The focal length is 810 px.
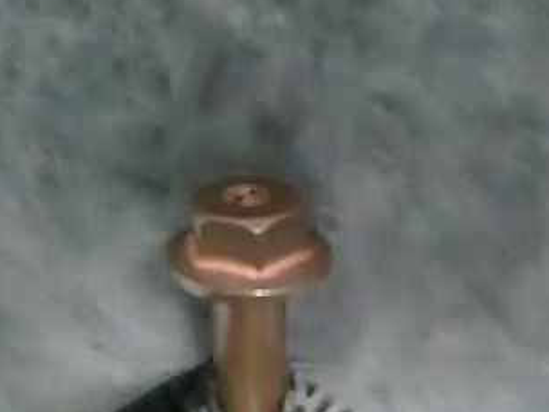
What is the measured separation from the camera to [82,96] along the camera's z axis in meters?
0.111

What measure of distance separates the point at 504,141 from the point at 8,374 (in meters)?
0.082

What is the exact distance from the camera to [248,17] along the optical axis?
10.7 cm

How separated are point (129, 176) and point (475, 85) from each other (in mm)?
49

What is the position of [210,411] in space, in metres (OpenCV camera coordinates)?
(-0.009, 0.030, 0.118)

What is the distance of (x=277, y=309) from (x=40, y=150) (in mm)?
40

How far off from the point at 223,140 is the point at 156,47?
15 mm

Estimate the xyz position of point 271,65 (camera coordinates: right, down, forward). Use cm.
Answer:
(0.0, -1.9, 11.0)

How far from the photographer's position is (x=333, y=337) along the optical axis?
0.123 m

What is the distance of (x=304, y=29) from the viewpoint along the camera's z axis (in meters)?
0.108

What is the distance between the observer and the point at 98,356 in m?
0.124

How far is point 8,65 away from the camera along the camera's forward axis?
4.30 inches

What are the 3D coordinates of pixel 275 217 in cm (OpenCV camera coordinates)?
(0.0, 0.2, 10.4)

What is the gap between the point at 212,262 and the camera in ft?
0.343

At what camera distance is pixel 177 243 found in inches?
4.39

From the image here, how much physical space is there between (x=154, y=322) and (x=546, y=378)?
2.40 inches

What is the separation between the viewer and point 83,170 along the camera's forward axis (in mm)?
114

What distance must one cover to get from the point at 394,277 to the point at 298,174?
0.070 ft
